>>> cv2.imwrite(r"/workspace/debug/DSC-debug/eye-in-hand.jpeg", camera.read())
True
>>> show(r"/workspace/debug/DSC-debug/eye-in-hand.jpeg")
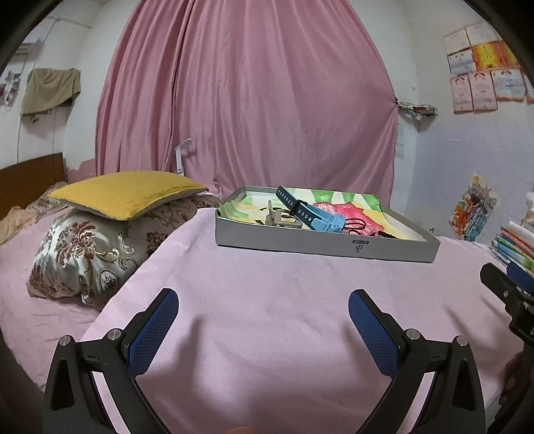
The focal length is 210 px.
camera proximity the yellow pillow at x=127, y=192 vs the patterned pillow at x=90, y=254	patterned pillow
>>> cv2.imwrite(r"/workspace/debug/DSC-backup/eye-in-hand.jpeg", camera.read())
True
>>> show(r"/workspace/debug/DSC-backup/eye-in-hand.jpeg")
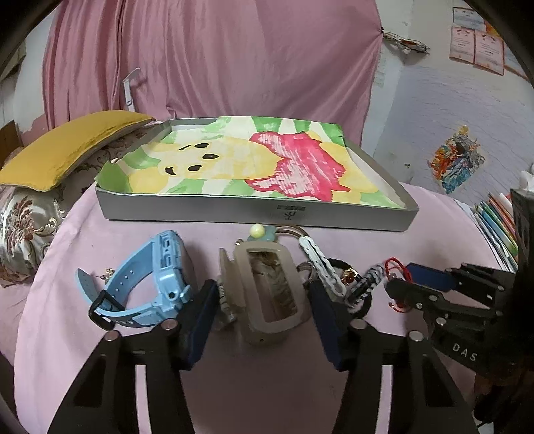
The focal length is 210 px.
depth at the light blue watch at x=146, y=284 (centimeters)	13
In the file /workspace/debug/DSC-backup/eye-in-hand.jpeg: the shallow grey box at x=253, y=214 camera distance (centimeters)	17
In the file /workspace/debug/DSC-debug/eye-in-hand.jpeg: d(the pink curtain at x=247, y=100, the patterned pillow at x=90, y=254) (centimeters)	127
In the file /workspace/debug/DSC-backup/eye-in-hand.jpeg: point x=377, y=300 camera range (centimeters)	15
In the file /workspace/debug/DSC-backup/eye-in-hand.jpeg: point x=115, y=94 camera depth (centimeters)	82
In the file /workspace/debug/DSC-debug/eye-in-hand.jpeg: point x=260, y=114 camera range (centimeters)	119
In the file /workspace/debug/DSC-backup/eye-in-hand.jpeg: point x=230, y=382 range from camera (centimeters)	9
